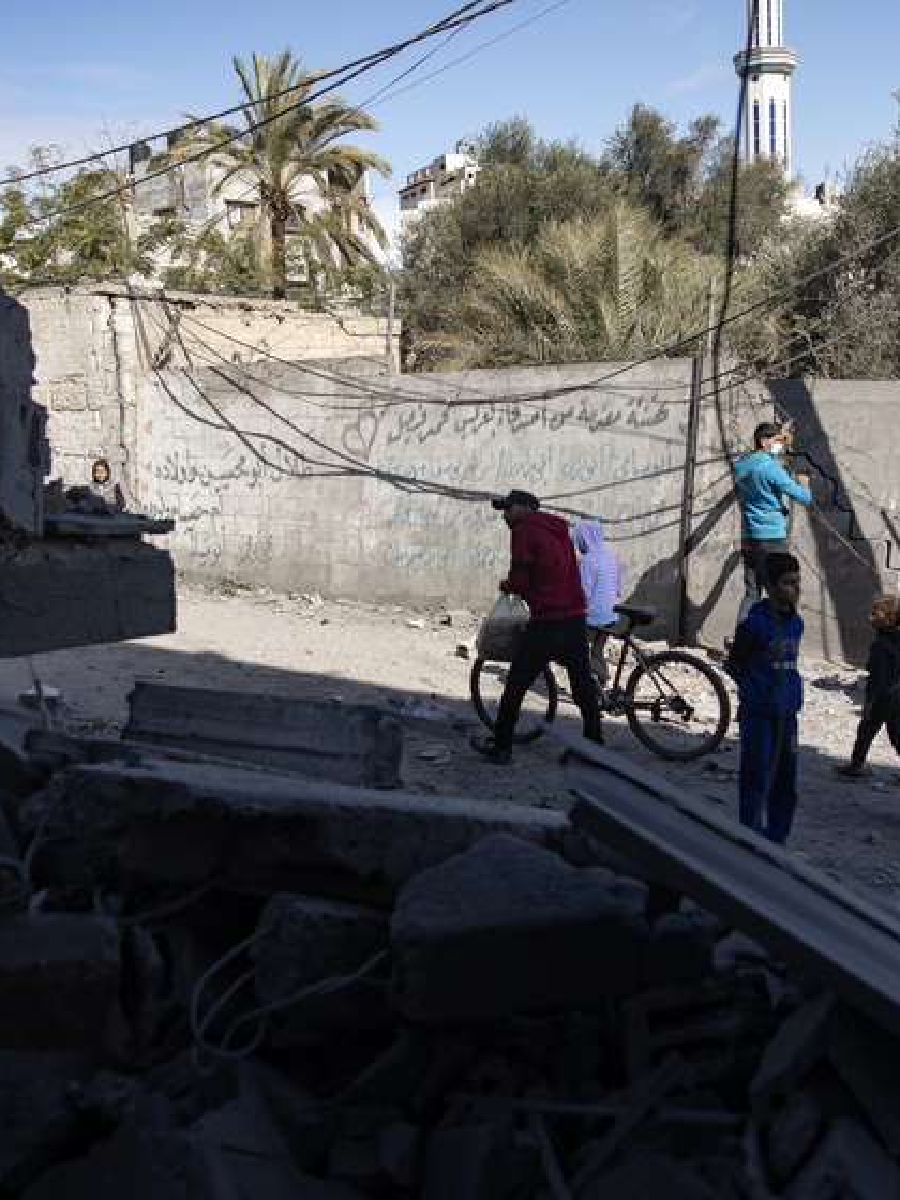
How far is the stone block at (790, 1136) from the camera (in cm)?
245.3
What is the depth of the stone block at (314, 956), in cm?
280.7
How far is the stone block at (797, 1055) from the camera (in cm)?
252.9
